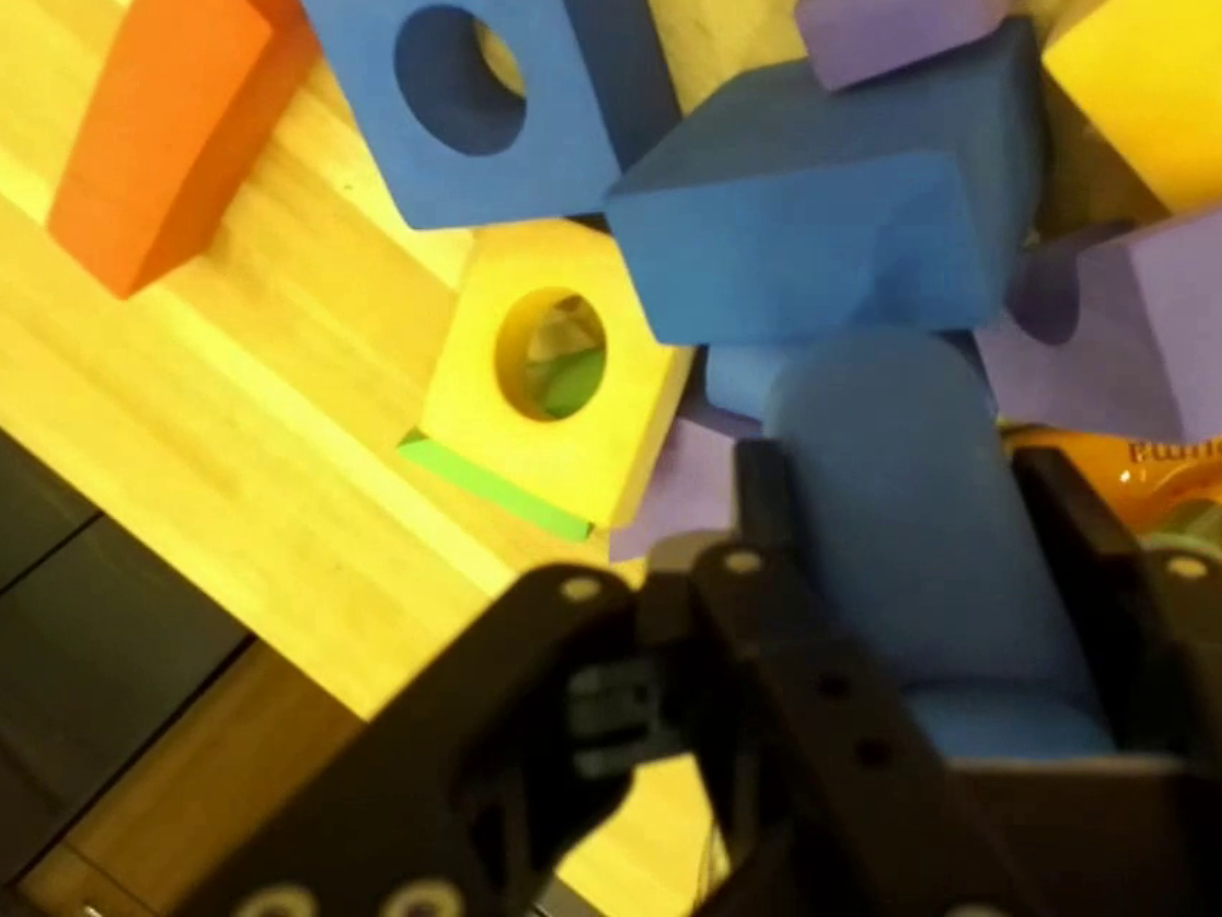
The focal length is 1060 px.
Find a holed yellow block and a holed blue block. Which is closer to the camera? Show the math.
Holed yellow block: at (569, 462), depth ≈ 28.9 cm
Holed blue block: at (554, 81), depth ≈ 24.8 cm
Depths: 24.8 < 28.9
Closer: holed blue block
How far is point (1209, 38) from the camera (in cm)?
19.2
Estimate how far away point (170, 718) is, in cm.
213.7
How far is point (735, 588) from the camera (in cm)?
12.1
